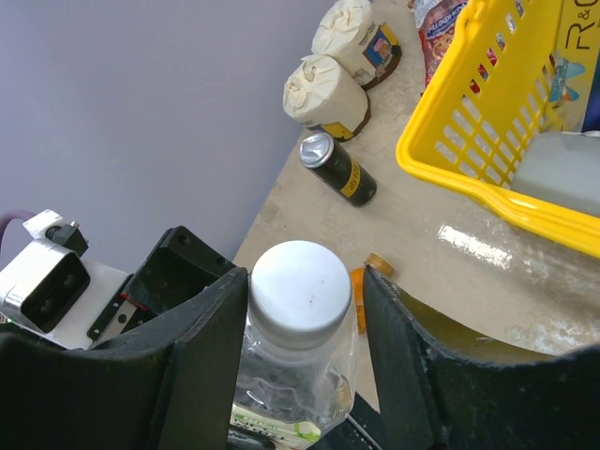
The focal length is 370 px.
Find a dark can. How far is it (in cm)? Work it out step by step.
Position in the image: (339, 169)
Edge pixels: (326, 183), (350, 155)
Apparent size = √((350 - 326)² + (183 - 155)²) = 37 px
True size ≈ 5.2 cm
Distance from the camera = focal length × true size / apparent size = 370 × 5.2 / 37 = 52.0 cm
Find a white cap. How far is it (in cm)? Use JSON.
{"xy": [300, 281], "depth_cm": 13.6}
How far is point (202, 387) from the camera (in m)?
0.082
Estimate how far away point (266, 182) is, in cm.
78.4
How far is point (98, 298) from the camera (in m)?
0.242
